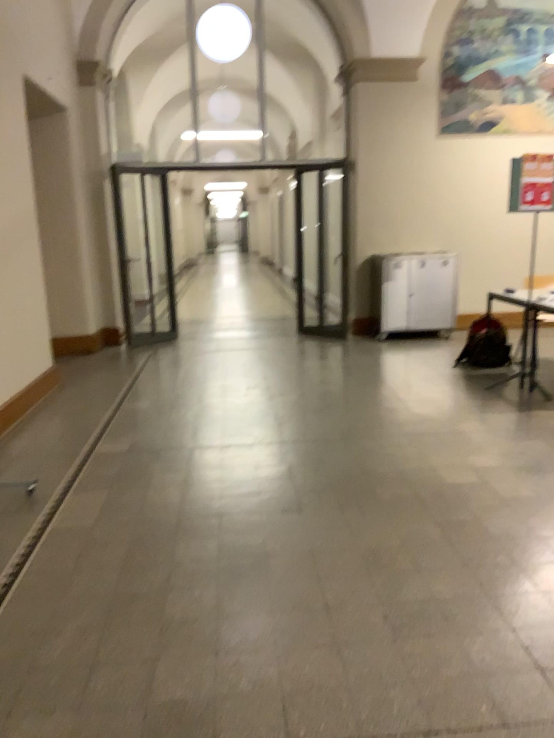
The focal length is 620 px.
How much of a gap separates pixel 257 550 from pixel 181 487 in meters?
0.81

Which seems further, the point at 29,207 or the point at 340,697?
the point at 29,207

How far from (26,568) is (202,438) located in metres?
1.67

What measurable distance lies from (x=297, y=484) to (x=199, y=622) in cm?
125

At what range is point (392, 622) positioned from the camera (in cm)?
216

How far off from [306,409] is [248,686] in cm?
288

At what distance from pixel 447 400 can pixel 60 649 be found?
344 cm

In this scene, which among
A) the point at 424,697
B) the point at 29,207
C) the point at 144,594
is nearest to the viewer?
the point at 424,697

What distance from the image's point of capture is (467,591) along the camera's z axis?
7.66ft

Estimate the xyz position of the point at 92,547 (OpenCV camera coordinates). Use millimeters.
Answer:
(-813, 829, 2742)

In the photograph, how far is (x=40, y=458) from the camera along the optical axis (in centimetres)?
385

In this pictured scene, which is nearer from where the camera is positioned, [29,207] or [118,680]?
[118,680]

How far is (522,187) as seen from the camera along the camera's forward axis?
4719mm

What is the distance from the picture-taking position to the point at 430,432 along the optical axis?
4.09m

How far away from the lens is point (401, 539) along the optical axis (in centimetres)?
274

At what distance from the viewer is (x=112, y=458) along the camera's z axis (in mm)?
3809

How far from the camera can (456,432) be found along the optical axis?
4.07m

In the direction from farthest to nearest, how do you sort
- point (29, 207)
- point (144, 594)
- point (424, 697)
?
point (29, 207) > point (144, 594) > point (424, 697)

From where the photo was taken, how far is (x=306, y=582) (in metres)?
2.43

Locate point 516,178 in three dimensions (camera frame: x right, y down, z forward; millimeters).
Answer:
(1832, -1388, 4707)

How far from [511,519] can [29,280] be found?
3.79 m

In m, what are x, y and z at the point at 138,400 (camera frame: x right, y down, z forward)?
(-1.11, 0.32, 4.98)
